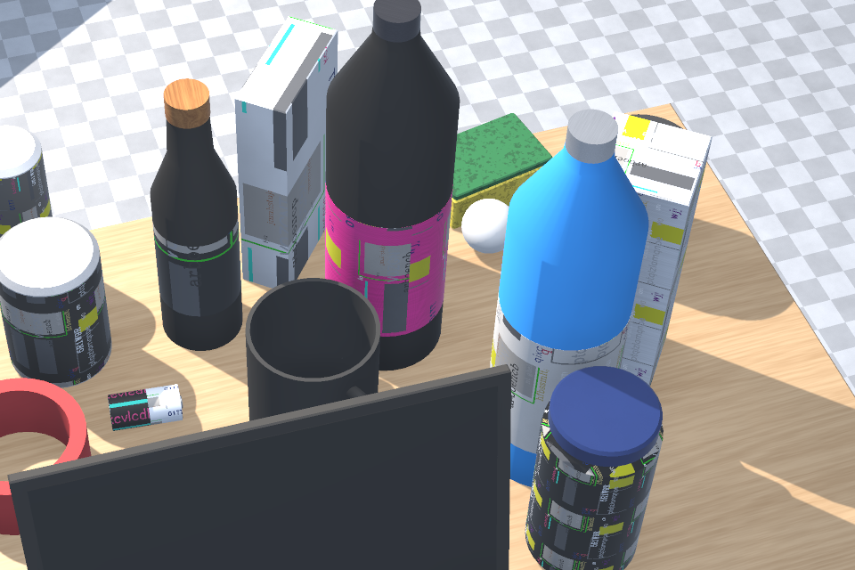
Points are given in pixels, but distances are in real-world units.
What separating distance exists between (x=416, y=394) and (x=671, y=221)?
0.221 meters

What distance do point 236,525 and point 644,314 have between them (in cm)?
33.4

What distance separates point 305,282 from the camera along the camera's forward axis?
4.086ft

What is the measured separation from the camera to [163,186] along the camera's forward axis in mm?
1234

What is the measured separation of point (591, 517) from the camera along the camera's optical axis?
1161 mm

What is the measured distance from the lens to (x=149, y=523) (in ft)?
3.539

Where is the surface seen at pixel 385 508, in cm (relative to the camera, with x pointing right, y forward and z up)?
(-2.6, 113.3, -13.9)

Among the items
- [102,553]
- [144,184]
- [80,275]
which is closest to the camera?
[102,553]

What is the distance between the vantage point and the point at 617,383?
1.150m

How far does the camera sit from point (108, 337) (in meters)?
1.317

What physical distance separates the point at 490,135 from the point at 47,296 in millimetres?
398

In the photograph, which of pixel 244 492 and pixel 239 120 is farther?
pixel 239 120

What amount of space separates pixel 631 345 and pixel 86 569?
1.385ft

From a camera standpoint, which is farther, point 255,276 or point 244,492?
point 255,276

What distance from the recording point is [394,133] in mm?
1160

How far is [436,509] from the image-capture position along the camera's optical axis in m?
1.148

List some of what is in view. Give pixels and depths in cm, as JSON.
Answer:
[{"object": "bottle", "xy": [392, 180], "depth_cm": 118.7}]

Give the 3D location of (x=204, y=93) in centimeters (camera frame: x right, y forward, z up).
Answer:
(-14.6, 118.9, 12.5)
